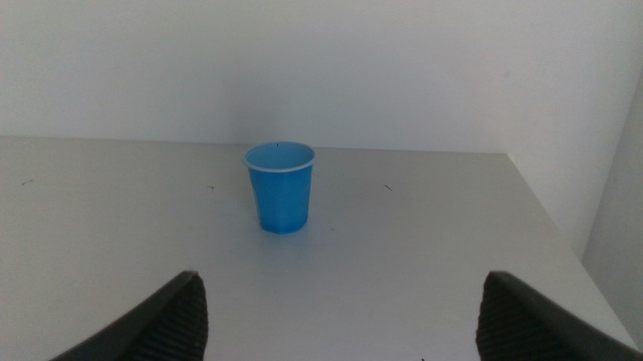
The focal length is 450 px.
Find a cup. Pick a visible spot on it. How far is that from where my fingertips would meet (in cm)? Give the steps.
Where the fingertips would meet: at (342, 305), depth ≈ 11.9 cm
Cup: at (279, 188), depth ≈ 41.4 cm
Forward = object depth - fingertip depth = 41.4 - 11.9 = 29.5 cm
Right of the fingertips ≈ -3.9 cm
Down from the fingertips ≈ -2.7 cm
Total distance = sqrt(forward^2 + right^2 + down^2) = sqrt(29.5^2 + (-3.9)^2 + (-2.7)^2) = 29.9 cm
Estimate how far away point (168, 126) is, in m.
0.666
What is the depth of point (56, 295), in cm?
37.3
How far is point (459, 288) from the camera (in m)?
0.376
